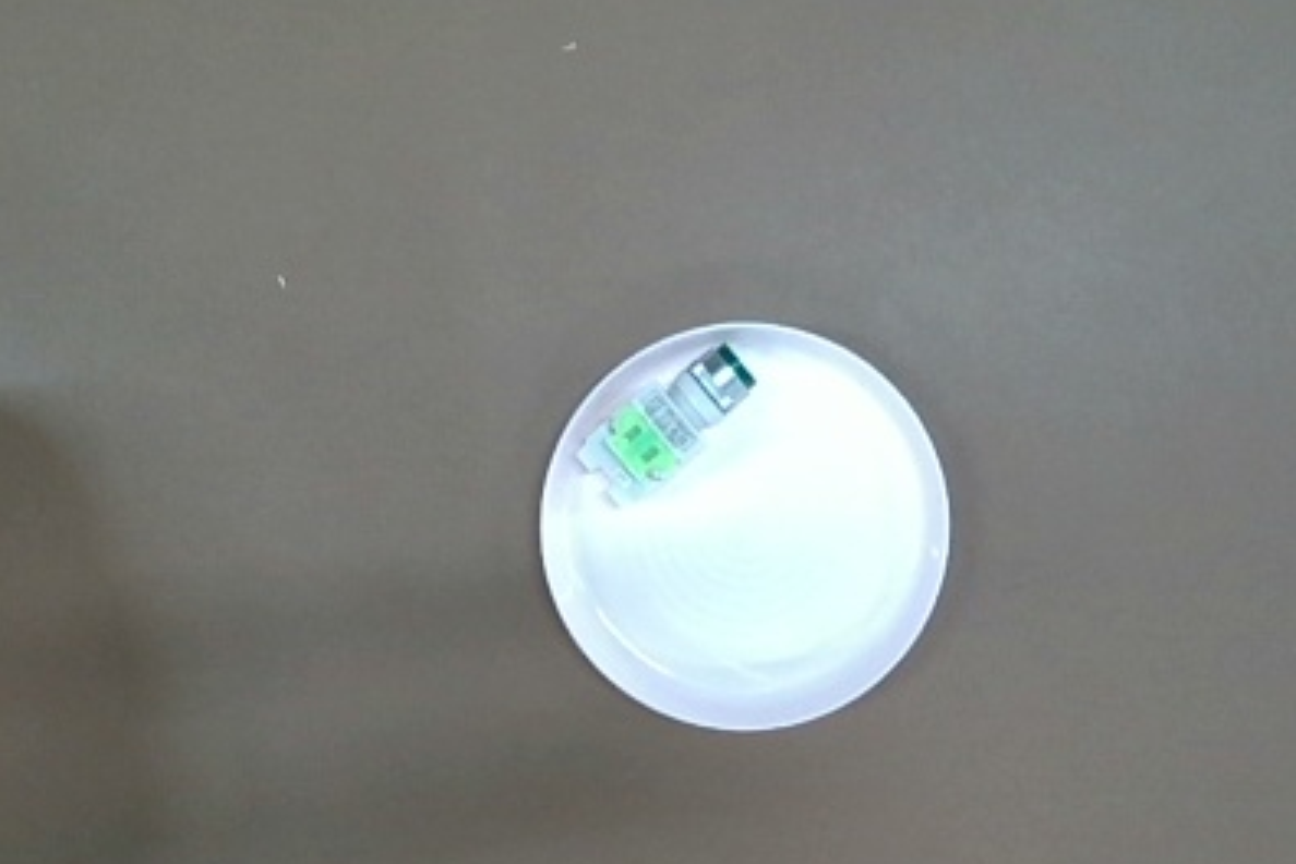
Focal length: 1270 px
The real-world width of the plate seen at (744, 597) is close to 18.4 centimetres.
